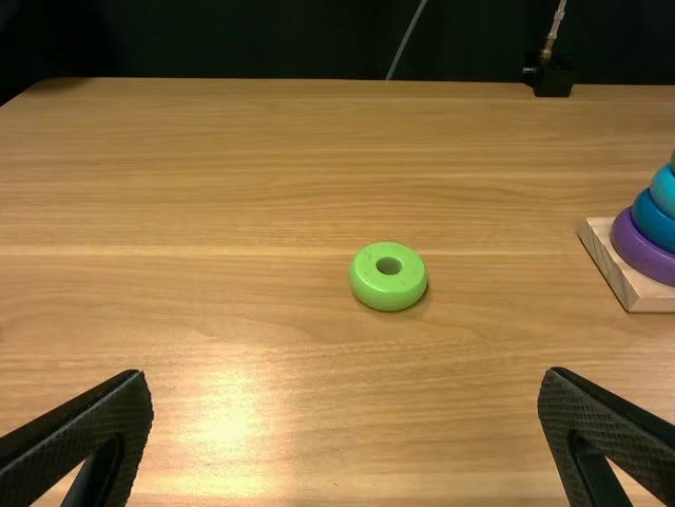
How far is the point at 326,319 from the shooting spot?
0.266m

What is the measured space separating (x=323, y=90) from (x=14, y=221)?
0.375 meters

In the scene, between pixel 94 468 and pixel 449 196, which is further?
pixel 449 196

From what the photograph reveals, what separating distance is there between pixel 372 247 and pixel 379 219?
0.202 feet

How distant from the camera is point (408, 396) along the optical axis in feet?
0.745

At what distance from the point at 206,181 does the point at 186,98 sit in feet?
0.655

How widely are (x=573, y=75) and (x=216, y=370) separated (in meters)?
0.553

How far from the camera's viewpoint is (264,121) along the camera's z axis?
18.72 inches

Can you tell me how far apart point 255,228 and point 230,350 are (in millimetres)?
116

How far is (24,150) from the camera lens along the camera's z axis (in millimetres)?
420

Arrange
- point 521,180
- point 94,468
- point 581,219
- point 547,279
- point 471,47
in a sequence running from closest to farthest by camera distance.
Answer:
point 94,468, point 547,279, point 581,219, point 521,180, point 471,47

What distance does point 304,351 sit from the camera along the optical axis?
24.8 centimetres

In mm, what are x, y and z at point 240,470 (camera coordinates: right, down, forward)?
(-48, 106, 198)

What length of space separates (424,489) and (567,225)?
251 mm

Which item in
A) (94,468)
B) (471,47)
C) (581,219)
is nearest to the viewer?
(94,468)

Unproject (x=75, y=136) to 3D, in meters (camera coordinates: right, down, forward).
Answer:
(-0.288, -0.124, 0.442)

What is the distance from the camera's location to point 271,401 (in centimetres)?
22.4

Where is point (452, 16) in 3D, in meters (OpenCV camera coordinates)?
(0.148, -0.311, 0.542)

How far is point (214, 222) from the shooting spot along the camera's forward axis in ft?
1.111

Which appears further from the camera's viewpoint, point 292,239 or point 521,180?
point 521,180

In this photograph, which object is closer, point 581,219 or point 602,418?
point 602,418

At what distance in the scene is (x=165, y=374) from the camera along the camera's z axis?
0.772 feet

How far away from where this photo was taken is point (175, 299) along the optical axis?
277mm
